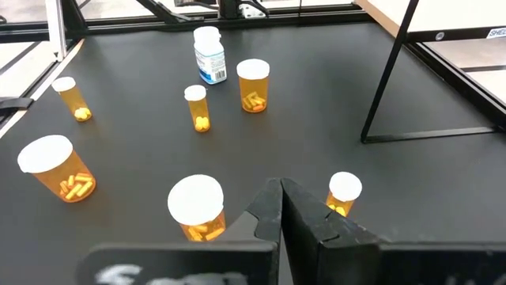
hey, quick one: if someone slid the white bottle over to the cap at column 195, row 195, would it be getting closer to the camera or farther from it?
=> Closer.
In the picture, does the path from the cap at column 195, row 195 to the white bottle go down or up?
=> Up.
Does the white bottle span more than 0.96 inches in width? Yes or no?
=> Yes.
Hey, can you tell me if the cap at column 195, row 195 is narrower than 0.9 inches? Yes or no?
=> No.
